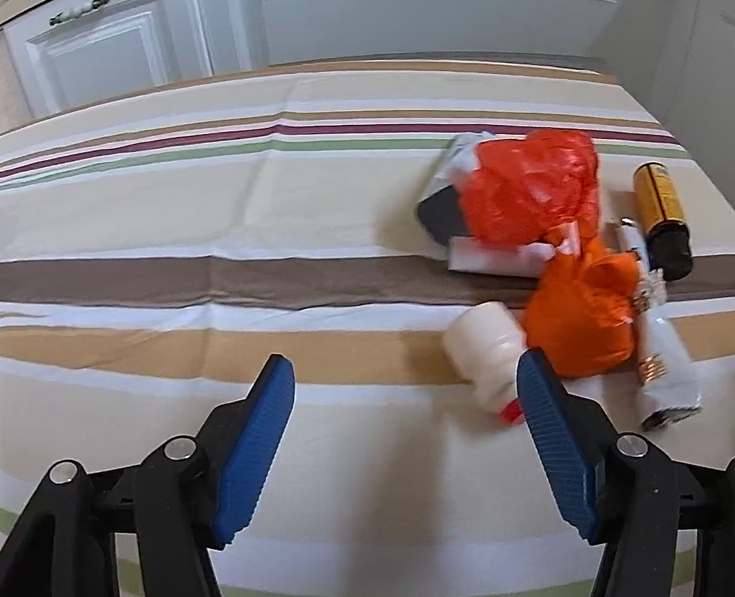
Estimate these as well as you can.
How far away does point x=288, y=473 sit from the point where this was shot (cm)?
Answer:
13.5
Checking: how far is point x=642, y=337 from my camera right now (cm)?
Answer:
13.7
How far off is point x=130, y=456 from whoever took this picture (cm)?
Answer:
13.8
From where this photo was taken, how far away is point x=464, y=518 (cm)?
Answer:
12.1
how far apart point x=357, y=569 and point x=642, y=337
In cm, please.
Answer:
12.7
